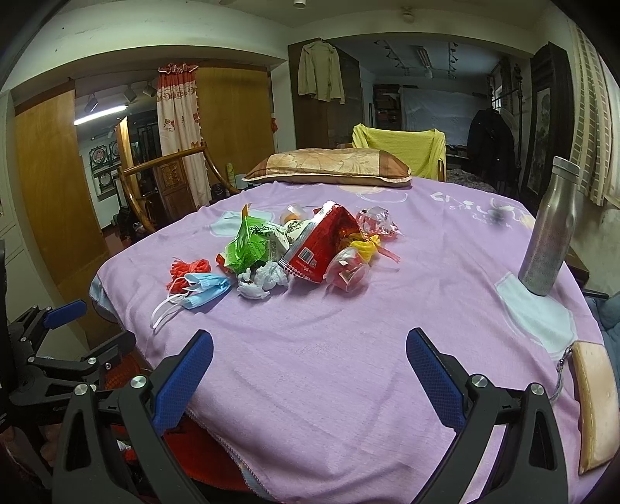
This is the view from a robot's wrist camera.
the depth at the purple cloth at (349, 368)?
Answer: 8.0 inches
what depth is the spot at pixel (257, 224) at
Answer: 13.0 inches
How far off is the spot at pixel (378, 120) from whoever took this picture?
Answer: 180.7 inches
